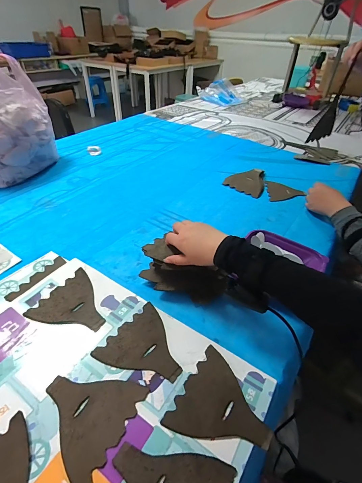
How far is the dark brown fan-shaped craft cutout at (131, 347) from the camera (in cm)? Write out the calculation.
Edges: (94, 358), (153, 306)
Physical size ≈ 13.3 cm
Size in pixels = sqrt((153 - 94)^2 + (358 - 306)^2) = 79 px
Focal length ≈ 260 px
Distance from the camera = focal length * physical size / size in pixels = 260 * 13.3 / 79 = 43.8 cm
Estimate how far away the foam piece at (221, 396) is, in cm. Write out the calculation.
Edges: (183, 383), (271, 440)
Physical size ≈ 14.9 cm
Size in pixels = sqrt((271 - 183)^2 + (440 - 383)^2) = 105 px
Distance from the camera = focal length * physical size / size in pixels = 260 * 14.9 / 105 = 36.9 cm
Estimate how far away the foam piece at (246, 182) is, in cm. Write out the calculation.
Edges: (222, 183), (264, 183)
Physical size ≈ 14.2 cm
Size in pixels = 264 - 222 = 42 px
Distance from the camera = focal length * physical size / size in pixels = 260 * 14.2 / 42 = 87.9 cm
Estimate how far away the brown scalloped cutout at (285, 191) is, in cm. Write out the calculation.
Edges: (265, 186), (306, 195)
Physical size ≈ 14.2 cm
Size in pixels = sqrt((306 - 265)^2 + (195 - 186)^2) = 42 px
Distance from the camera = focal length * physical size / size in pixels = 260 * 14.2 / 42 = 87.9 cm
